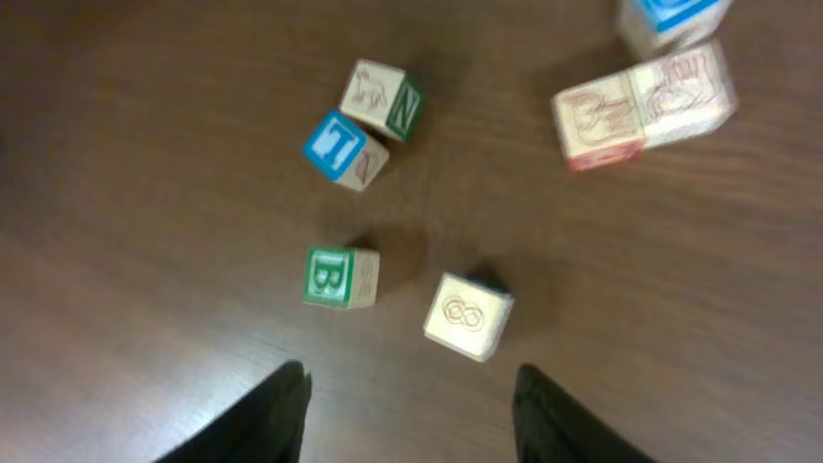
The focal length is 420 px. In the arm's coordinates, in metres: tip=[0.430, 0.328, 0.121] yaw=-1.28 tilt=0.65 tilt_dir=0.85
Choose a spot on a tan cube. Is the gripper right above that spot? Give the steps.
Tan cube: at (470, 310)
Going straight down, the gripper lands at: (491, 331)
Gap right in the image ≈ -0.009 m
Gap up in the image ≈ 0.009 m
Image right, in the arm's axes = (cos(yaw), sin(yaw)) = (cos(-1.28), sin(-1.28)) = (0.287, -0.958)
Image up, in the arm's axes = (-sin(yaw), cos(yaw)) = (0.958, 0.287)
Move = gap right × image right + gap up × image up = -0.009 × (0.287, -0.958) + 0.009 × (0.958, 0.287) = (0.006, 0.011) m
Goal = tip + move = (0.430, 0.328) + (0.006, 0.011) = (0.436, 0.339) m
Distance to move = √(0.006² + 0.011²) = 0.013 m
Lined up (within 0.02 m)? 0.013 < 0.02, so yes
